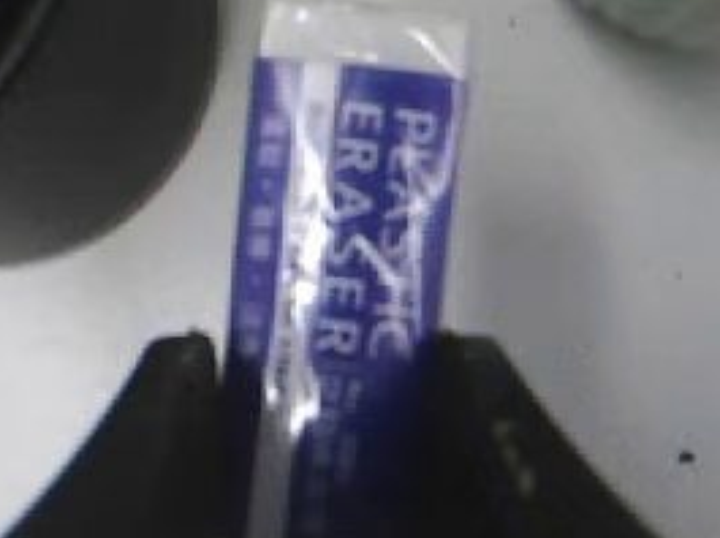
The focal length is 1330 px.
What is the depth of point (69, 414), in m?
0.227
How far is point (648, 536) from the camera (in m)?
0.086
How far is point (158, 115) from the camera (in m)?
0.201
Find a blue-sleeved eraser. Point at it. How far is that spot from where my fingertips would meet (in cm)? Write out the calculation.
Where the fingertips would meet: pixel (316, 429), depth ≈ 12.0 cm
Blue-sleeved eraser: pixel (346, 240), depth ≈ 11.9 cm
Forward = object depth − fingertip depth = 11.9 − 12.0 = -0.1 cm
Right of the fingertips ≈ 0.3 cm
Down from the fingertips ≈ -1.7 cm
Straight-line distance = √(forward² + right² + down²) = √((-0.1)² + 0.3² + (-1.7)²) = 1.7 cm
